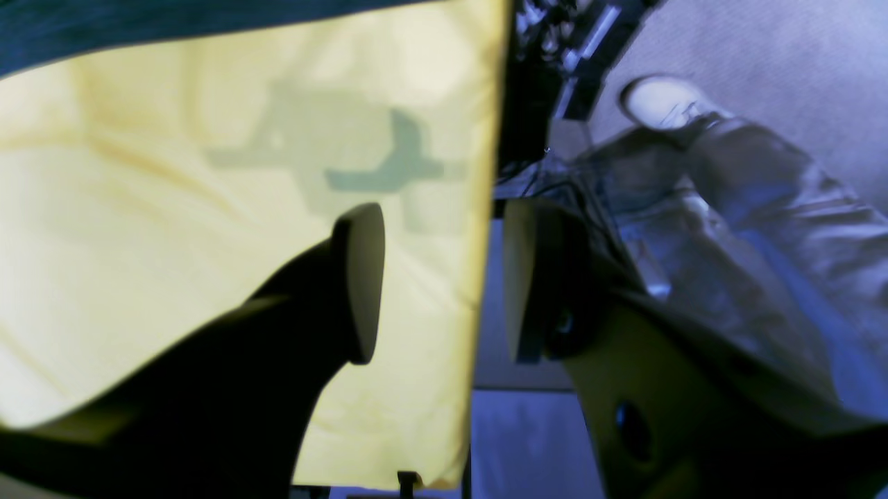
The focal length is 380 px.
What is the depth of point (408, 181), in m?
0.18
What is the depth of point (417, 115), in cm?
15.7
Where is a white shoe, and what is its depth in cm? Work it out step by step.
Position in the image: (664, 102)
Opposite edges: (619, 103), (714, 103)
Apparent size = 714 - 619 = 95 px
Actual size ≈ 22.2 cm
Distance = focal length · actual size / apparent size = 380 · 22.2 / 95 = 88.8 cm
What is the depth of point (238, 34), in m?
0.14
